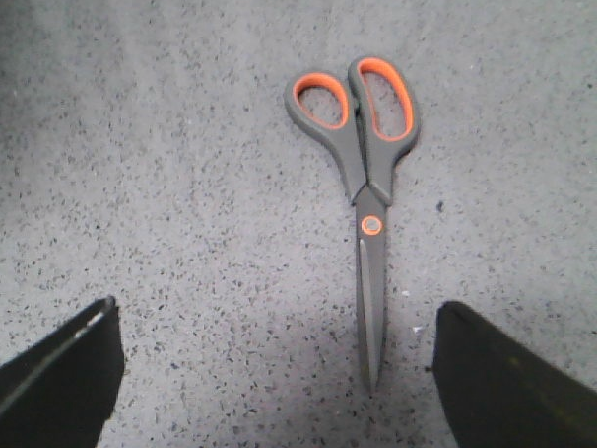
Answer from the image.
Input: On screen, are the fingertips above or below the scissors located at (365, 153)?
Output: Below
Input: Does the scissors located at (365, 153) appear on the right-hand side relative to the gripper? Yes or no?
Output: Yes
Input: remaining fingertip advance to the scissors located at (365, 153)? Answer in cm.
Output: ~17.1cm
